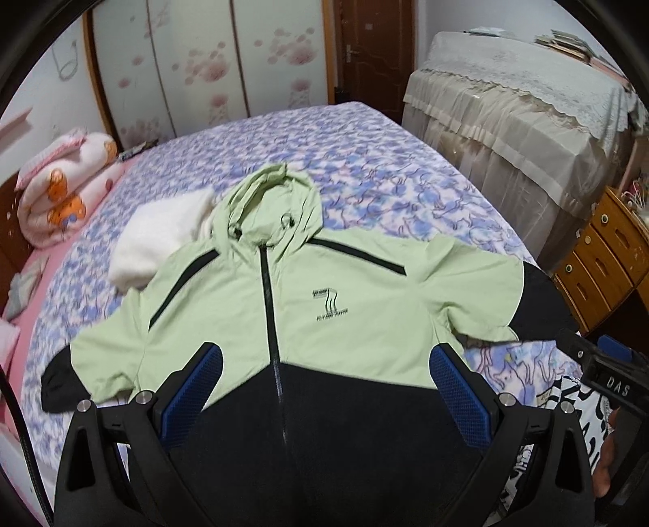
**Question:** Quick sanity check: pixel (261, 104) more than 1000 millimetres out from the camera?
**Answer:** yes

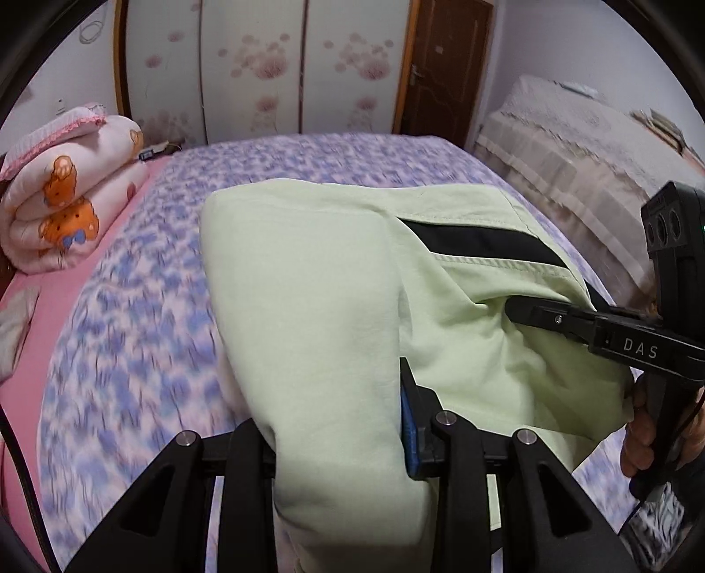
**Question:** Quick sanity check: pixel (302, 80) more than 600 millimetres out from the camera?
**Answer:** yes

